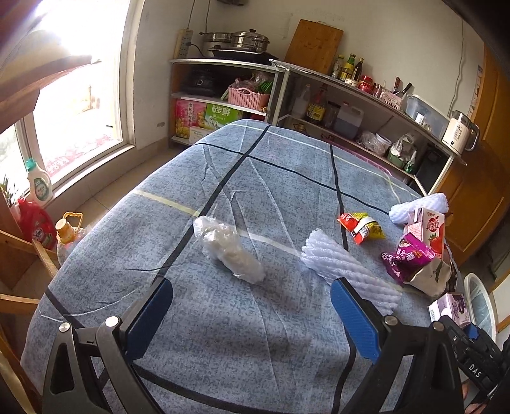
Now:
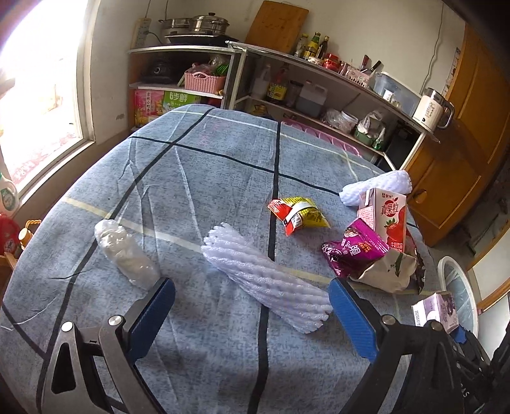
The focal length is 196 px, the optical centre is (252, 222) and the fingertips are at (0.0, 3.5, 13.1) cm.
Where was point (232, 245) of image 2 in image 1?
[330, 246]
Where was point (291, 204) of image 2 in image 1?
[359, 218]
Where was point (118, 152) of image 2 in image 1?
[192, 155]
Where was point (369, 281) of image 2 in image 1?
[417, 284]
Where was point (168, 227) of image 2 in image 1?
[260, 229]
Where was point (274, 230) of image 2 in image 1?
[346, 239]
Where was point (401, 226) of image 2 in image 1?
[440, 240]
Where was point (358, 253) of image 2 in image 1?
[413, 258]
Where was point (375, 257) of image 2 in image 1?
[425, 262]
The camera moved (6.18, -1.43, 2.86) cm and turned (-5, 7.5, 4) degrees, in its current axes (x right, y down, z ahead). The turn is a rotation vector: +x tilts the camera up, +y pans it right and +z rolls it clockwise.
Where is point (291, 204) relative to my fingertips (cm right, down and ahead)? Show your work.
Same point in image 1: (359, 218)
Lens distortion: too large to triangulate
Depth ≈ 20.9 cm
Right of the camera = (x - centre x) * depth / focal length = (291 - 252) * 20.9 / 196 = 4.2 cm
Down from the camera = (y - centre y) * depth / focal length = (204 - 222) * 20.9 / 196 = -1.9 cm
From the fingertips = (right, down, depth) - fingertips = (4.2, -1.9, 20.9) - (0.0, 3.5, 13.1) = (4.2, -5.4, 7.8) cm
Would the fingertips close on that exact spot? no
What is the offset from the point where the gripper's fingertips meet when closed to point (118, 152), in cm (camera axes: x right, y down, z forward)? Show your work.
Same point in image 1: (192, 155)
Lens distortion: too large to triangulate
Depth ≈ 22.3 cm
Right of the camera ≈ -19.5 cm
Down from the camera ≈ -10.3 cm
From the fingertips = (right, down, depth) - fingertips = (-19.5, -10.3, 22.3) - (0.0, 3.5, 13.1) = (-19.5, -13.8, 9.2) cm
Would the fingertips close on that exact spot? no
